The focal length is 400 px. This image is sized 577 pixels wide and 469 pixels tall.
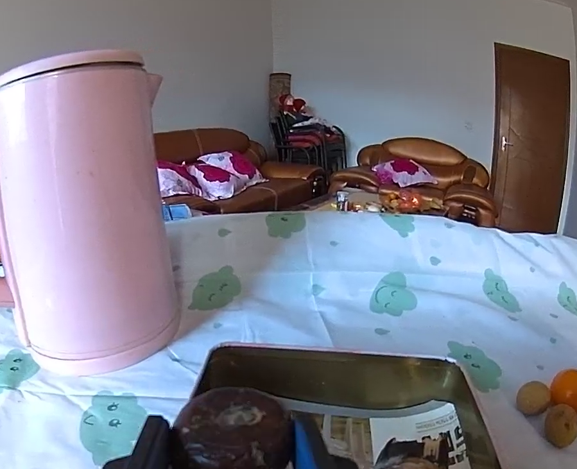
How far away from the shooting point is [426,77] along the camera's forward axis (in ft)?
12.873

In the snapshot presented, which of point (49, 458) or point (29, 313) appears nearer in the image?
point (49, 458)

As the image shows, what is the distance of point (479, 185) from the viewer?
3.532 m

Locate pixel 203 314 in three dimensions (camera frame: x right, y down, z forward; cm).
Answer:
(-7.5, 7.0, 33.7)

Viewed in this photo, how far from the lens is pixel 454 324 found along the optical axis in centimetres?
33.9

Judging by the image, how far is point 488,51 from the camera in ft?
11.696

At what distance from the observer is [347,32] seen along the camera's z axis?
4.131m

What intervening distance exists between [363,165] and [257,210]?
1.719 metres

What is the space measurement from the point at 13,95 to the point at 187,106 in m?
3.417

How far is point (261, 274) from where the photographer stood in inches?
15.19

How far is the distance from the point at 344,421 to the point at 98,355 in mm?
177

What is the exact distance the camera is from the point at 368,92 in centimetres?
422.4

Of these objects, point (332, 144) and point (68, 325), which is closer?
point (68, 325)

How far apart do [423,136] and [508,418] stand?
169.04 inches

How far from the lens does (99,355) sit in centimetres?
24.8

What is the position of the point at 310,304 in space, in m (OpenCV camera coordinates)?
(0.021, 0.065, 0.365)

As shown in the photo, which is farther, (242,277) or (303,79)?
(303,79)

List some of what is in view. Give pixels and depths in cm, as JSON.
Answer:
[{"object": "open pink tin", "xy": [344, 358], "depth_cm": 21.2}, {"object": "dark brown round fruit", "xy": [232, 450], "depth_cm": 9.3}, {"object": "pink kettle", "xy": [87, 208], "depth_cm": 23.6}]
